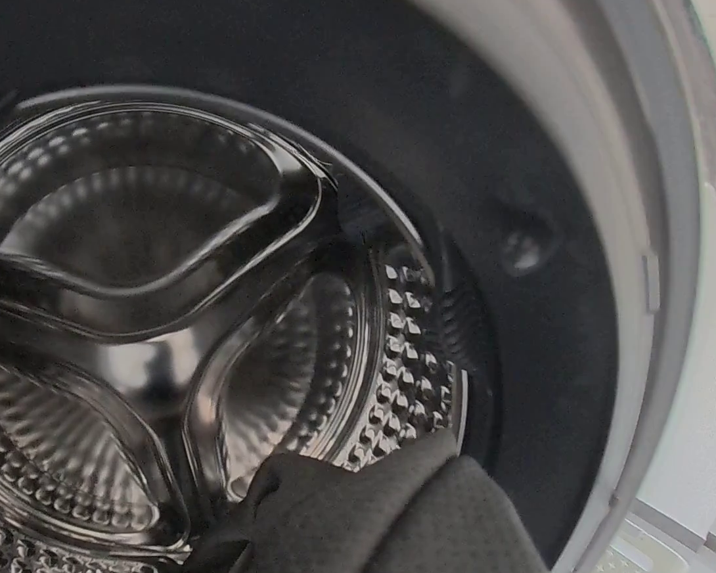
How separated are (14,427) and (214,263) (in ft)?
0.89

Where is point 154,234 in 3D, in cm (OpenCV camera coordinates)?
(-17.2, -5.2, 26.4)

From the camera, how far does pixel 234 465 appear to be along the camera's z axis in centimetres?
32.9

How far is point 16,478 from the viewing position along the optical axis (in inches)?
7.98

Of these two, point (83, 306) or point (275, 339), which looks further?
point (275, 339)

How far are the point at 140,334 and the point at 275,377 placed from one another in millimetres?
154

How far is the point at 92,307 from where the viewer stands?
236 millimetres

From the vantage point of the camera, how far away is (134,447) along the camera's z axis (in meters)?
0.26

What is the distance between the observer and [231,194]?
311mm

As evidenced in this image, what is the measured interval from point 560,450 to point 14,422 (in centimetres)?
43.2

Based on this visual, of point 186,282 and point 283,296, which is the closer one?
point 186,282

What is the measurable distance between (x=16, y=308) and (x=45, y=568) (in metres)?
0.27

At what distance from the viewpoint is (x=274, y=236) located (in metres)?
0.33

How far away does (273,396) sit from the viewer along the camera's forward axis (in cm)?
35.7

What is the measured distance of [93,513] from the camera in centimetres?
25.0

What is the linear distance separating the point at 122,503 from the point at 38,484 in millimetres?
99

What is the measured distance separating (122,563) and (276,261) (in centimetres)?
38.8

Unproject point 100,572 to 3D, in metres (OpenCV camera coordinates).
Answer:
(-0.268, 0.300, 0.213)

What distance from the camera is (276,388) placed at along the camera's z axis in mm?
360

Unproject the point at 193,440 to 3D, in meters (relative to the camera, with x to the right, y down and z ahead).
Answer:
(-0.162, 0.151, 0.289)

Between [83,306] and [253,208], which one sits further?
[253,208]
